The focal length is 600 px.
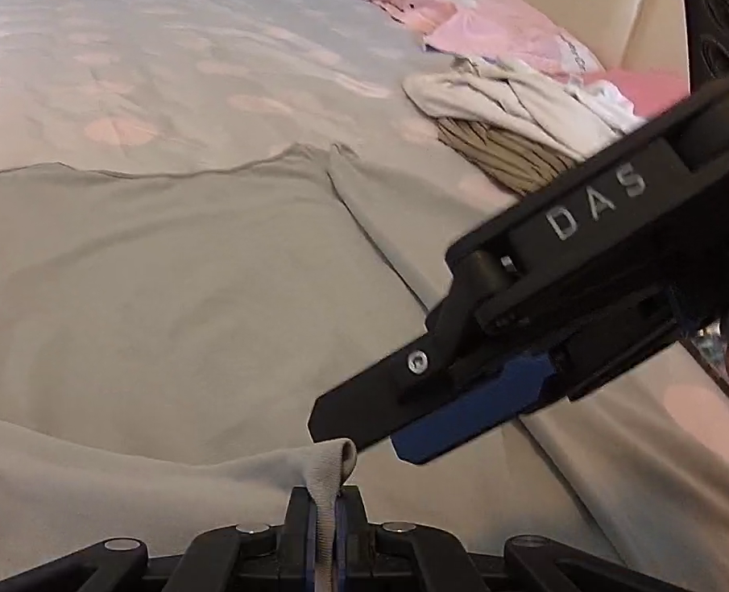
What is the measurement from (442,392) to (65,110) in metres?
0.570

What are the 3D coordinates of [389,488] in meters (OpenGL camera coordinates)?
(0.012, -0.088, -0.267)

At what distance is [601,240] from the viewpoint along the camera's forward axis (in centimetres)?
10.9

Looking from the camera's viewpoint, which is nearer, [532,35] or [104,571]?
[104,571]

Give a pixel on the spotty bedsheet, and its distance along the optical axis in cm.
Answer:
(85, 63), 70.4 cm

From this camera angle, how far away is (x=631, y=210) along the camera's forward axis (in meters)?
0.107

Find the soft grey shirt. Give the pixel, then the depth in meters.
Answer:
[134, 304], 0.331 meters

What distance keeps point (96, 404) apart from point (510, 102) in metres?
0.565

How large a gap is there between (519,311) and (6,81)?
29.02 inches

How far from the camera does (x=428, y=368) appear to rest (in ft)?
0.465

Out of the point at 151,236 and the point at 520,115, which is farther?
the point at 520,115

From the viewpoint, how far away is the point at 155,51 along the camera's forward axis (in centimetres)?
78.4

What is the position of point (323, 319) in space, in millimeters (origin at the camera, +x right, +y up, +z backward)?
(-24, -14, -357)

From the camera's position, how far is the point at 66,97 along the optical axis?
589mm

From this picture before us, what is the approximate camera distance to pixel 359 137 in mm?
615

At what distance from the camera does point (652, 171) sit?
10.7 centimetres

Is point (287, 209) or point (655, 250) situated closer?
point (655, 250)

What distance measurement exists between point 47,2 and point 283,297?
112.3 centimetres

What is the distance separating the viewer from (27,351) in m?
0.283
